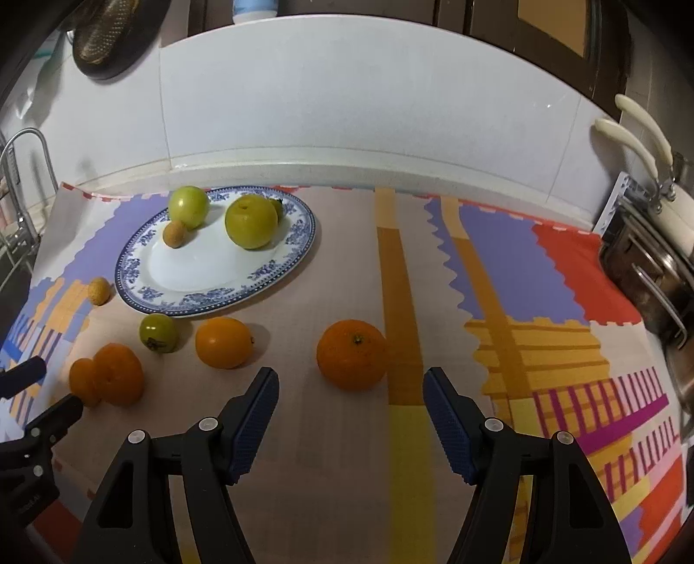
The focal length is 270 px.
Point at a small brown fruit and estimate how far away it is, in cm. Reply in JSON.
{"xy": [175, 233], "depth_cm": 22.2}
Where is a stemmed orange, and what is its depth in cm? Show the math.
Pixel: (352, 355)
Edge pixels: (315, 355), (388, 355)
Apparent span = 388 - 315 = 73 px
Real span ~ 4.0 cm
Depth = focal length * real span / apparent span = 270 * 4.0 / 73 = 14.8 cm
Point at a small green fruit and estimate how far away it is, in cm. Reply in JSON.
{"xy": [158, 333], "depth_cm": 14.4}
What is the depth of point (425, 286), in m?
0.225
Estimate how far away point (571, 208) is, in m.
0.318
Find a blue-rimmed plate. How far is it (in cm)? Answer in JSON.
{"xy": [143, 295], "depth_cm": 17.7}
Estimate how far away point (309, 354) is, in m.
0.171
